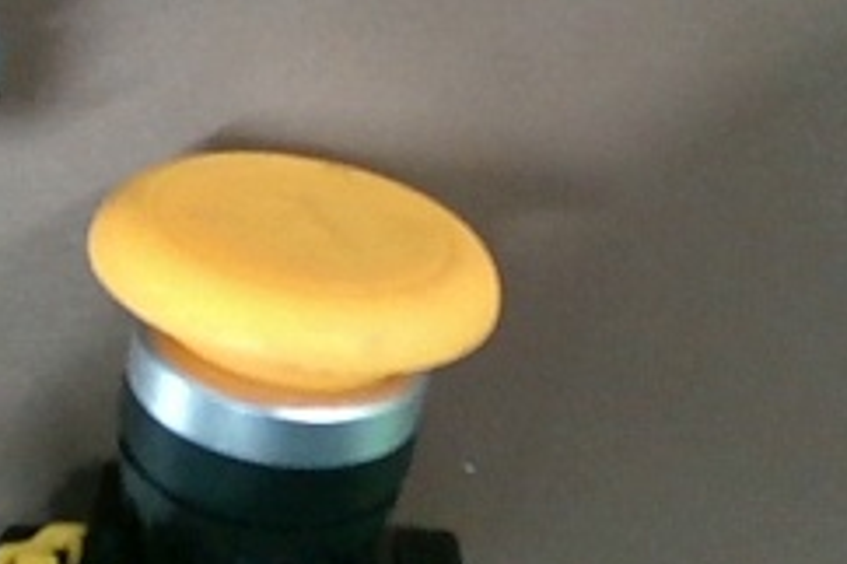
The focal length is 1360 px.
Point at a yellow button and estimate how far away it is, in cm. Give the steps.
Pixel: (309, 274)
Opposite edges: (91, 228), (494, 317)
Size in pixels = √((494 − 91)² + (317 − 228)²) = 413 px
True size ≈ 4.0 cm
Distance = focal length × true size / size in pixels = 1360 × 4.0 / 413 = 13.2 cm
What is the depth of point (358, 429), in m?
0.127
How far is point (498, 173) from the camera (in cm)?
14.9
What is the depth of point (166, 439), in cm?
12.9
